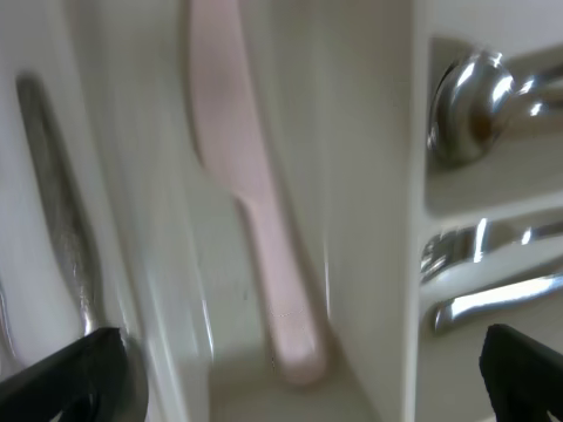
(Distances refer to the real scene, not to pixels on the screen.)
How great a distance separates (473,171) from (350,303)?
0.242ft

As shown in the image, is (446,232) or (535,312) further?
(535,312)

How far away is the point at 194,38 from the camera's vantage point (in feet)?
0.406

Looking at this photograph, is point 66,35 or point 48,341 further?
point 48,341

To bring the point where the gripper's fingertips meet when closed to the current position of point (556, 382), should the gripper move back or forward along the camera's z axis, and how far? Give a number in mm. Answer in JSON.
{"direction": "back", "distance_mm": 30}

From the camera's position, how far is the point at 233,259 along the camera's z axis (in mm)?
151

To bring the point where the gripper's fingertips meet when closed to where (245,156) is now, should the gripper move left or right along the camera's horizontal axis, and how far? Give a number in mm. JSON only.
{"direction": "left", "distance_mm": 18}

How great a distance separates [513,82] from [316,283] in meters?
0.124

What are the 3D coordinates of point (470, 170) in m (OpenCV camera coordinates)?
(0.077, -0.016, 0.150)

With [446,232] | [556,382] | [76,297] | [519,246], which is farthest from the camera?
[519,246]

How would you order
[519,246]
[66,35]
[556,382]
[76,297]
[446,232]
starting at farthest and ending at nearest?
[519,246] → [446,232] → [76,297] → [66,35] → [556,382]

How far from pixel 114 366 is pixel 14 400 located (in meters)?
0.030

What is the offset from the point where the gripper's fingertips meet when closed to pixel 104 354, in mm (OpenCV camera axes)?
(-46, -1, -6)

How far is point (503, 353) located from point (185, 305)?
11.1cm

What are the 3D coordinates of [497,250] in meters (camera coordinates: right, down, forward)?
(0.113, 0.021, 0.191)

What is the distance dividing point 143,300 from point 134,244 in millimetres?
23

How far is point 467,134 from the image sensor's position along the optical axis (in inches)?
5.62

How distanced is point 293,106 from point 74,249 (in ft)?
0.300

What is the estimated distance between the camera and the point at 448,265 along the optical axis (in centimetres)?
18.3

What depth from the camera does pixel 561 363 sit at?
67 millimetres

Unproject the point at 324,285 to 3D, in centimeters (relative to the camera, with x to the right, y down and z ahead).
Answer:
(1.9, 3.2, 16.5)

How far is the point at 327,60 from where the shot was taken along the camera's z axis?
13.2cm

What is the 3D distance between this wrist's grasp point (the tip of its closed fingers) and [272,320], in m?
0.072

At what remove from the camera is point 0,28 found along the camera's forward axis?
0.111 metres

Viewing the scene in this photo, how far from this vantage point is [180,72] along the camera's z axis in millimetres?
126

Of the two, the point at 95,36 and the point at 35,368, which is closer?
the point at 35,368

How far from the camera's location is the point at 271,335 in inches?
6.57
